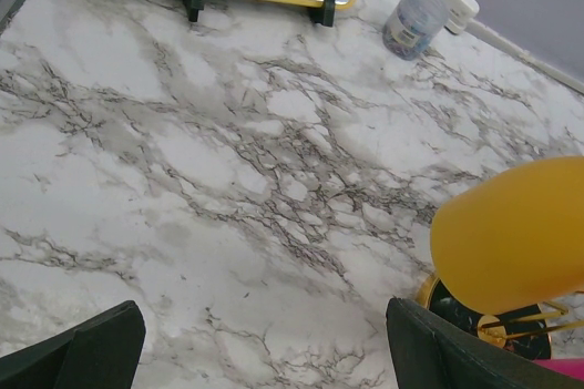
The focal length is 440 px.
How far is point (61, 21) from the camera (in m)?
0.40
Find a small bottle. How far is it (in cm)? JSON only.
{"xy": [420, 14], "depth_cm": 48.3}
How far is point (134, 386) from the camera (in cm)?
32.3
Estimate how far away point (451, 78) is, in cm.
55.2
